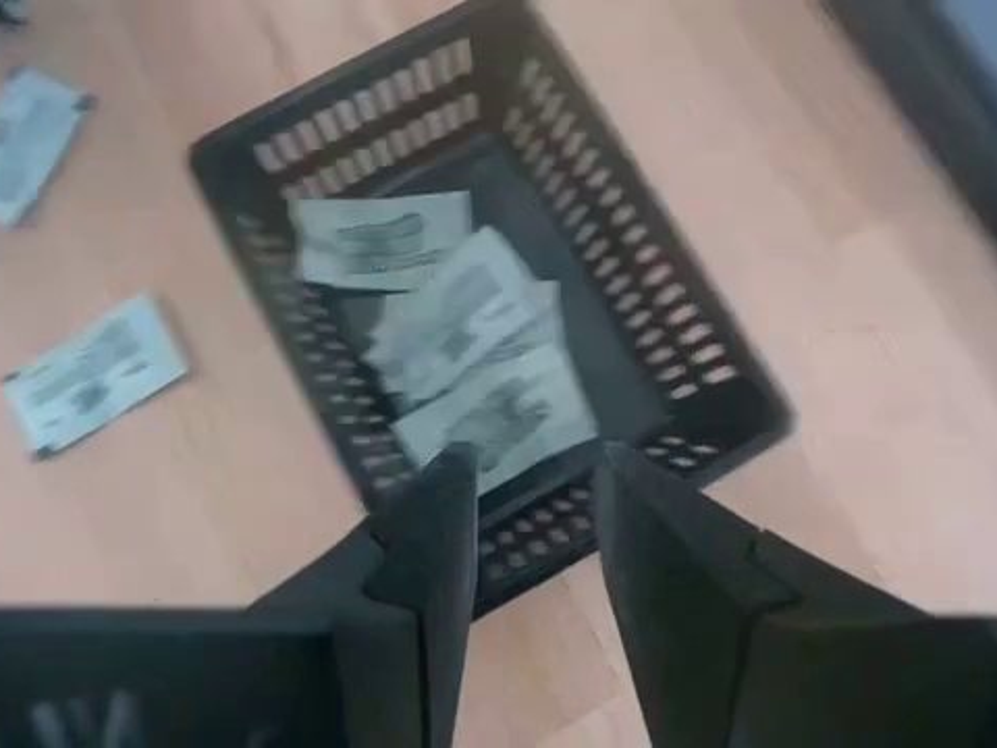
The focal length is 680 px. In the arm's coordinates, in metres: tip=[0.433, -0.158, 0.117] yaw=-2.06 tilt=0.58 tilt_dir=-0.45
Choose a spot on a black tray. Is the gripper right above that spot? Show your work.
Black tray: at (457, 111)
Where the gripper would land: (509, 509)
Gap right in the image ≈ -0.016 m
Gap up in the image ≈ 0.134 m
Image right, in the arm's axes = (cos(yaw), sin(yaw)) = (cos(-2.06), sin(-2.06)) = (-0.470, -0.883)
Image up, in the arm's axes = (-sin(yaw), cos(yaw)) = (0.883, -0.470)
Move = gap right × image right + gap up × image up = -0.016 × (-0.470, -0.883) + 0.134 × (0.883, -0.470) = (0.126, -0.049) m
Goal = tip + move = (0.433, -0.158) + (0.126, -0.049) = (0.559, -0.207) m
Length of the move = √(0.126² + (-0.049)²) = 0.135 m
Lined up (within 0.02 m)? 0.135 ≥ 0.02, so no
